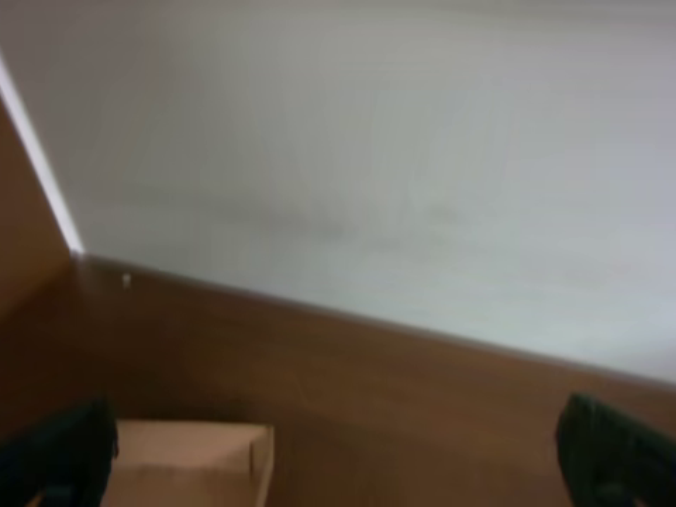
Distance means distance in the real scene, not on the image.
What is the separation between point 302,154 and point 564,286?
31.5 cm

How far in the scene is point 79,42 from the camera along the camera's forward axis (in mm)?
498

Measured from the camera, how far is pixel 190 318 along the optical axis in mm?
601

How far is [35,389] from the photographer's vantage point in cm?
50.8

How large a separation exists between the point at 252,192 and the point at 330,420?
0.272m

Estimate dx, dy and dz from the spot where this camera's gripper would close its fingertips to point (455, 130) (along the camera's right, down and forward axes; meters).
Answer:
(0.110, -0.149, 0.332)

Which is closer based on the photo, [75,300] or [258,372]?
[258,372]

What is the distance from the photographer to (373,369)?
53.5 centimetres

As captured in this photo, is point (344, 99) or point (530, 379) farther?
point (530, 379)

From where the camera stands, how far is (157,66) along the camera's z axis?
486mm

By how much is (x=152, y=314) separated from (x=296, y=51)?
15.17 inches

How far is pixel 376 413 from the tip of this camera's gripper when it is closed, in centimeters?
41.8

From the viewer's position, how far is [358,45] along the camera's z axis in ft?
1.348

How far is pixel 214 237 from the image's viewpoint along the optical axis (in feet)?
1.979

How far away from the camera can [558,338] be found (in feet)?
1.736

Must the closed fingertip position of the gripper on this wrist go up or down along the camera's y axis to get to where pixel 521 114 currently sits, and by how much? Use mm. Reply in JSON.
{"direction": "up", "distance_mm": 157}

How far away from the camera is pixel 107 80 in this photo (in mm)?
515

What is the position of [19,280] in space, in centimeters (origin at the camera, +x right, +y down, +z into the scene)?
(-42.7, 3.7, 60.9)

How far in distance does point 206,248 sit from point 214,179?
11.3cm

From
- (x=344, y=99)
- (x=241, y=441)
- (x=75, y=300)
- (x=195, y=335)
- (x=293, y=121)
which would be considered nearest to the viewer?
(x=241, y=441)

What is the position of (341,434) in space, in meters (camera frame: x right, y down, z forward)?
(0.004, 0.185, 0.467)

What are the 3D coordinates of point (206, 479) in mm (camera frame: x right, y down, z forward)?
(-124, 213, 428)

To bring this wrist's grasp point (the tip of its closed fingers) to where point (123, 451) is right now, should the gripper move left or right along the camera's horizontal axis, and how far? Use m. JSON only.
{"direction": "left", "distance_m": 0.192}

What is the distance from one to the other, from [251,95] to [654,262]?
0.435m

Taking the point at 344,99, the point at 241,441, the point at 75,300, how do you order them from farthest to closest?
the point at 75,300 → the point at 344,99 → the point at 241,441

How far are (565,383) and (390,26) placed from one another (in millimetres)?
427

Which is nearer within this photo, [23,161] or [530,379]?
[530,379]
